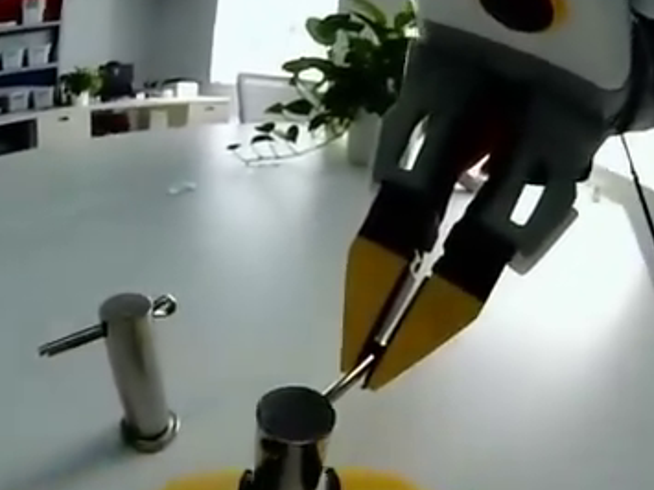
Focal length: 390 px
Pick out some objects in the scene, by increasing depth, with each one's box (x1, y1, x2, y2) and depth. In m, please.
1. office chair: [236, 74, 304, 123]; 1.513 m
2. green potted plant: [61, 66, 101, 107]; 2.518 m
3. white storage bin: [2, 46, 24, 72]; 3.208 m
4. white storage bin: [28, 42, 52, 66]; 3.431 m
5. white storage bin: [33, 87, 55, 111]; 3.746 m

